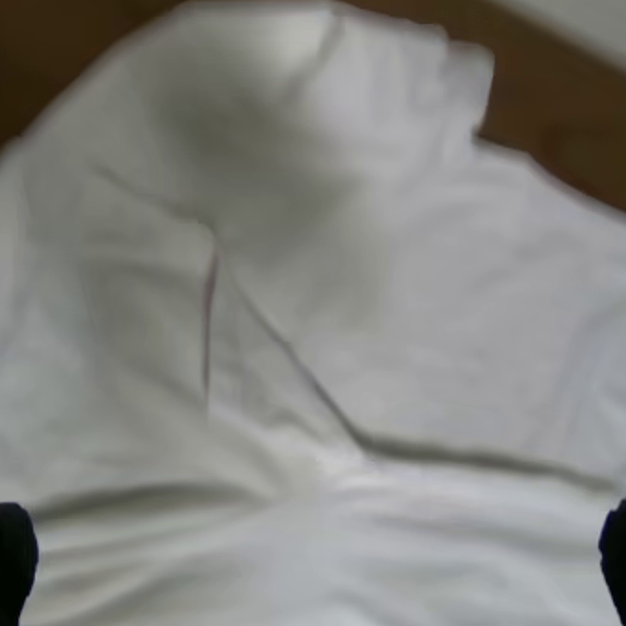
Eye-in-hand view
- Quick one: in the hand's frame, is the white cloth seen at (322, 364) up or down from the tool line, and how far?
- 3.8 in down
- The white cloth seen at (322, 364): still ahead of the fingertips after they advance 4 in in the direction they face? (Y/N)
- Y
